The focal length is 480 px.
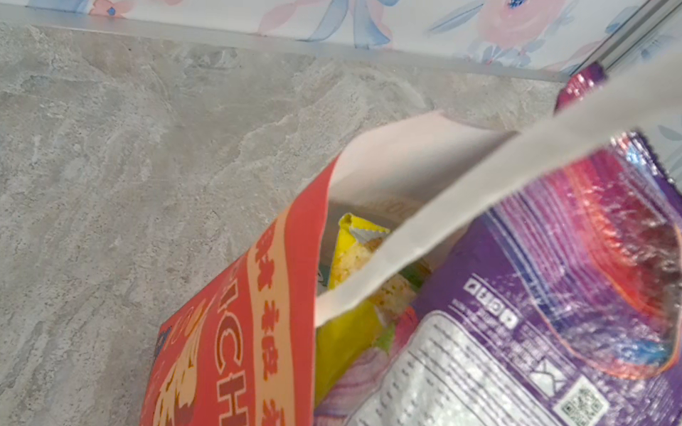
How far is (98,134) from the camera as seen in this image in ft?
1.300

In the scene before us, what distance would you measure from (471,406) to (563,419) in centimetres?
2.7

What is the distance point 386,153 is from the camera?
132mm

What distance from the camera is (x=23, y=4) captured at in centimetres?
44.1

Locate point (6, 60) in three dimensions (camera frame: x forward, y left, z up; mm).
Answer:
(390, 285, 120)

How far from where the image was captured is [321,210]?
10.4cm

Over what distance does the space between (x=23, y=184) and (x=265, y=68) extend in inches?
10.56

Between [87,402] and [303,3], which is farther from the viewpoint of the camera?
[303,3]

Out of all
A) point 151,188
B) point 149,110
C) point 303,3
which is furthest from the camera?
point 303,3

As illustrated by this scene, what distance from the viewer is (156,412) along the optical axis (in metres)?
0.178

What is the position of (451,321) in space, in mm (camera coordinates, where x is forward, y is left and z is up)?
(128, -29, -27)

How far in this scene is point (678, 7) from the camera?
2.514 feet

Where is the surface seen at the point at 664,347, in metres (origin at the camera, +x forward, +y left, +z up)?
(0.138, -0.090, -0.036)

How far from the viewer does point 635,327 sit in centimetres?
13.6

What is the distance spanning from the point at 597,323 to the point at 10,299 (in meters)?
0.344

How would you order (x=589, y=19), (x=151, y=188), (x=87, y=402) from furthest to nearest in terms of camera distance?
(x=589, y=19)
(x=151, y=188)
(x=87, y=402)

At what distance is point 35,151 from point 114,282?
120mm

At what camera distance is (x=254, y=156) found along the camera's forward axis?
46.1 centimetres

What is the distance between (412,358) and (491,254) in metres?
0.034

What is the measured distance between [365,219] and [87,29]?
0.409 metres

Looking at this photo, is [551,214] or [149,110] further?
[149,110]

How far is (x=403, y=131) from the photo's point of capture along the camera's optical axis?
128mm

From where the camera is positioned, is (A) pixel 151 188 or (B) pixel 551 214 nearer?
(B) pixel 551 214
